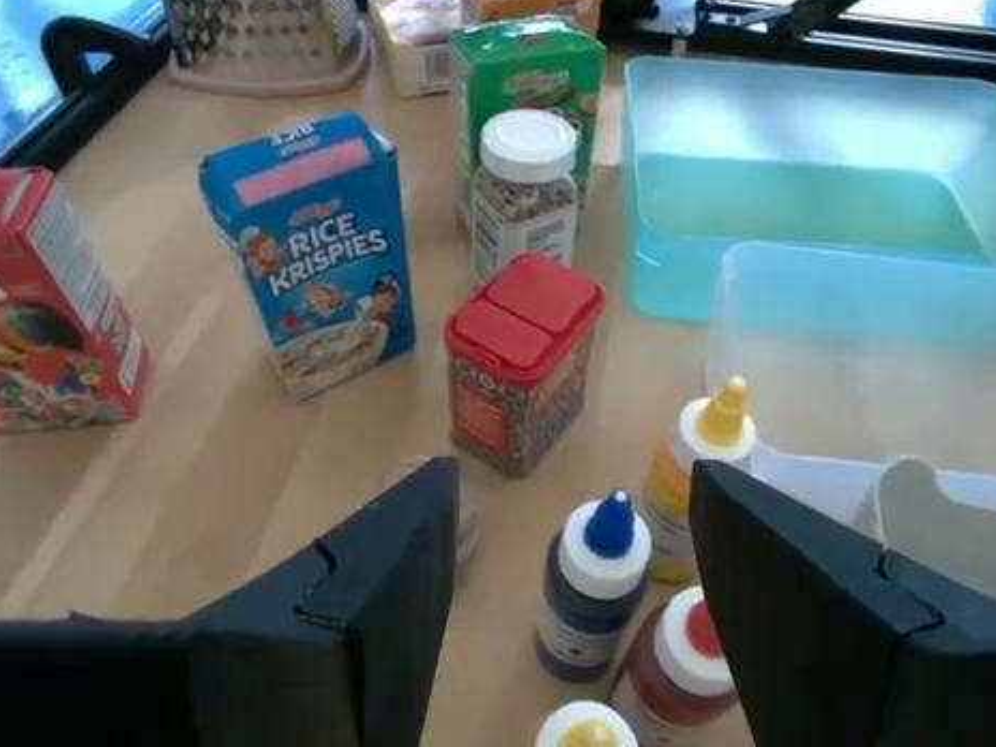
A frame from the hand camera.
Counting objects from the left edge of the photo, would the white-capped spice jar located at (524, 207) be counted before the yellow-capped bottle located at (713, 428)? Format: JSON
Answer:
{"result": "yes"}
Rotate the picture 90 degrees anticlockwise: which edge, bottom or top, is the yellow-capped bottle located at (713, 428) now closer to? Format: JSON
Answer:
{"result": "top"}
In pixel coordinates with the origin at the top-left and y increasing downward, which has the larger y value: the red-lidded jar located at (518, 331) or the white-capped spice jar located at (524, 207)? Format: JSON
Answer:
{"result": "the red-lidded jar"}
